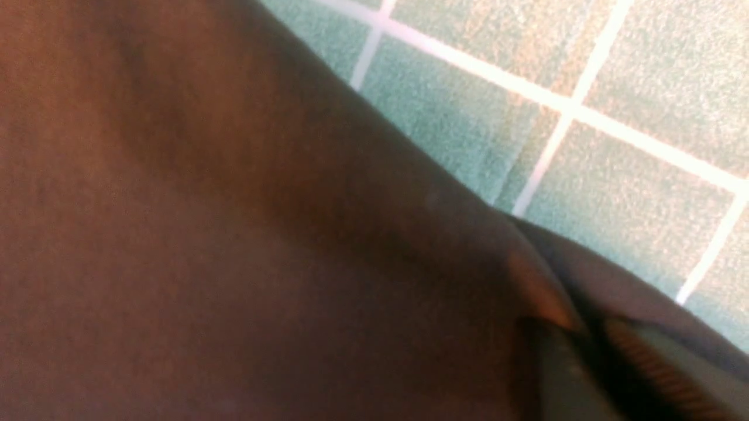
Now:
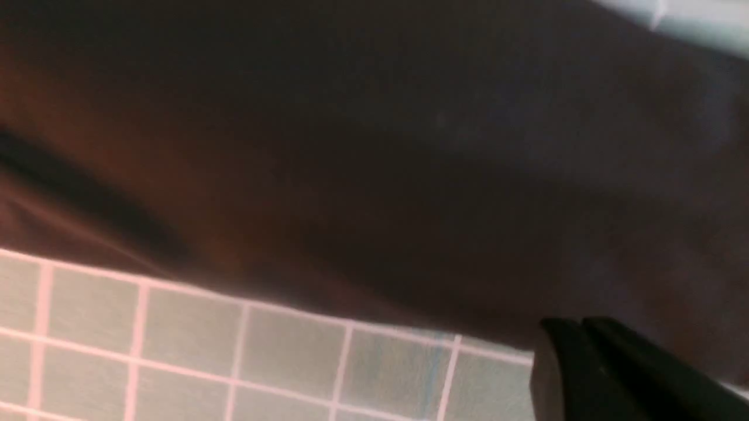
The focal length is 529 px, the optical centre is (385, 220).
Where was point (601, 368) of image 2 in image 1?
on the gripper
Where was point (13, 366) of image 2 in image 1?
out of view
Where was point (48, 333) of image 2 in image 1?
out of view
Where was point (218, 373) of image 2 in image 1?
out of view
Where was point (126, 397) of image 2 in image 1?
out of view
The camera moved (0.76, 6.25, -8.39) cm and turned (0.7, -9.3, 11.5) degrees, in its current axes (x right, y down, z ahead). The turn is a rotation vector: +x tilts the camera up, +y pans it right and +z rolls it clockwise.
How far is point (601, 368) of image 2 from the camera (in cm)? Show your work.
Same point in image 1: it moves with the camera, so can't triangulate
Depth ~ 9.1 cm
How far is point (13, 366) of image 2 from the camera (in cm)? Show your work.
Same point in image 1: out of view, so can't triangulate
Depth ~ 26.3 cm
